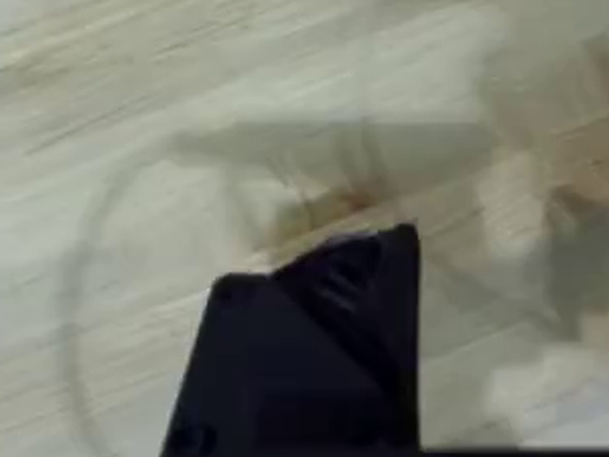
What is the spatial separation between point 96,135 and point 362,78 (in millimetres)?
145

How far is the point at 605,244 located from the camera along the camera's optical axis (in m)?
0.409

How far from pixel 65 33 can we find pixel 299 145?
13.5 cm

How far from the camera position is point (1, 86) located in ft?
1.356

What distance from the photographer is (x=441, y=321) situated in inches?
16.19

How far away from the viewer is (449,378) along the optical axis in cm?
41.2

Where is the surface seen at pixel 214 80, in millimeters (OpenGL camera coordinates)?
(-48, 81, -411)

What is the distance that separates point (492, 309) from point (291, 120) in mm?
155

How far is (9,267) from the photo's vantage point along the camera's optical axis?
0.415m

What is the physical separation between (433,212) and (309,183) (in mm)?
71

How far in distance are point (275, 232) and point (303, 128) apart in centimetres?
5.9

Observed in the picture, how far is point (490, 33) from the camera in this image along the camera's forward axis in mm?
408

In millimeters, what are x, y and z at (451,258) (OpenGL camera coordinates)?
(83, -17, -410)

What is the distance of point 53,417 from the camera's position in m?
0.416

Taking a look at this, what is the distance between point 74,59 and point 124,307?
134mm

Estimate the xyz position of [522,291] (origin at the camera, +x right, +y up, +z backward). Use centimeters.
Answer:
(12.4, -3.6, -41.0)

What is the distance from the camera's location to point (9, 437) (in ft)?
1.367

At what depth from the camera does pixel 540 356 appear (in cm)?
41.1
